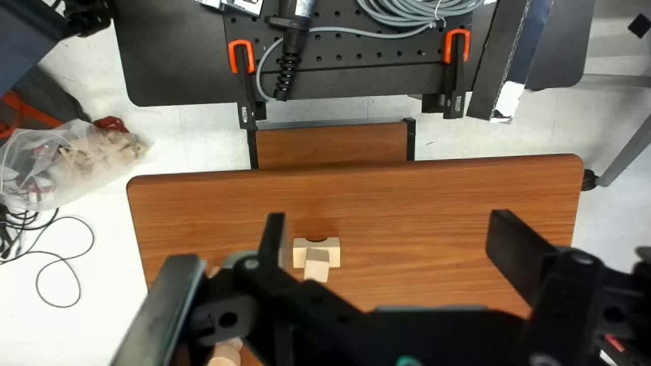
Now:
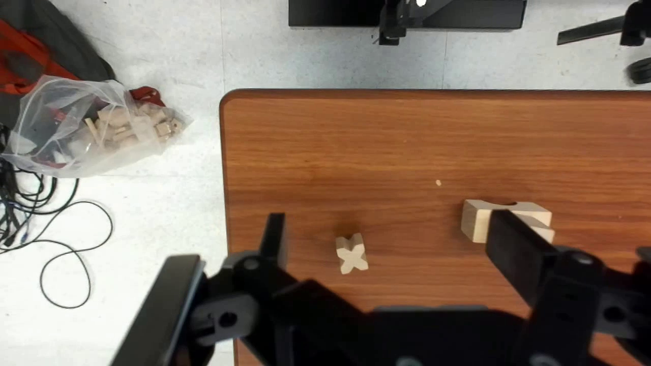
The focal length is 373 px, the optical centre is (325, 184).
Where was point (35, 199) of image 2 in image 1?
[24, 217]
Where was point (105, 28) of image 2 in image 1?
[69, 68]
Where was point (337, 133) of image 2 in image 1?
[205, 201]
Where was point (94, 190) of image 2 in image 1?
[75, 207]
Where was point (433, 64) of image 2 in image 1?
hidden
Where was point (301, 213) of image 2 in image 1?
[189, 252]
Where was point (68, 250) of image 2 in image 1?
[57, 258]
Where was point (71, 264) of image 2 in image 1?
[62, 270]
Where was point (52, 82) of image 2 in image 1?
[22, 133]
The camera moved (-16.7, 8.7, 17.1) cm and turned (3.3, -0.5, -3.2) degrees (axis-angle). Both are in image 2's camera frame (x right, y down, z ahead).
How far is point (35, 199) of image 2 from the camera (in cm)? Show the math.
Same point in image 1: (24, 217)
Lens distortion: small
Without the rotation = (24, 217) rotated by (-3.3, 0.5, 3.2) degrees = (26, 222)
Disparity in y = 222 - 199 = 23 px
Pixels from centre = 222 - 184 = 38 px
Depth = (focal length * move down - pixels from centre * move ahead) / disparity = (373 * 8.7 - 38 * 17.1) / 23 = (3245.1 - 649.8) / 23 = 2595.3 / 23 = 112.8 cm
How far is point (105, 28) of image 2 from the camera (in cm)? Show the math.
Same point in image 1: (69, 68)
Lens distortion: small
Without the rotation = (69, 68) rotated by (-3.3, 0.5, 3.2) degrees = (84, 78)
Disparity in y = 78 - 28 = 50 px
Pixels from centre = 78 - 184 = -106 px
Depth = (focal length * move down - pixels from centre * move ahead) / disparity = (373 * 8.7 - (-106) * 17.1) / 50 = (3245.1 - (-1812.6)) / 50 = 5057.7 / 50 = 101.2 cm
